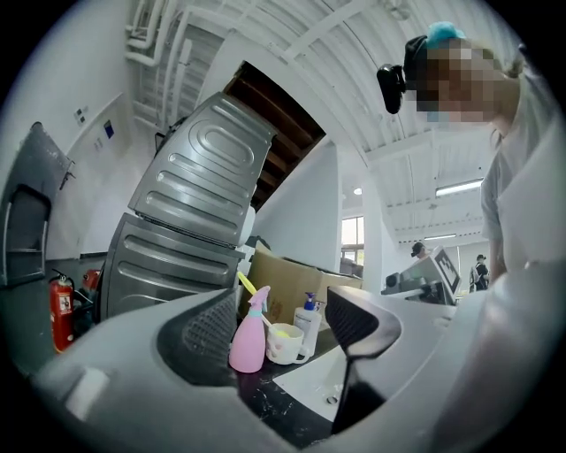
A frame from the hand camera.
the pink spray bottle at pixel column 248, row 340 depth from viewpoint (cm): 23.8
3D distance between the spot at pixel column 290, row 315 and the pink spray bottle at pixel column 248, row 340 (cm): 32.2
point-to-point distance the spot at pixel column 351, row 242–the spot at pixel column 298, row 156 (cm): 266.1
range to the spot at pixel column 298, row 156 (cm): 171.9
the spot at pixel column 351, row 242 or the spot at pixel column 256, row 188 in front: spot at pixel column 256, row 188
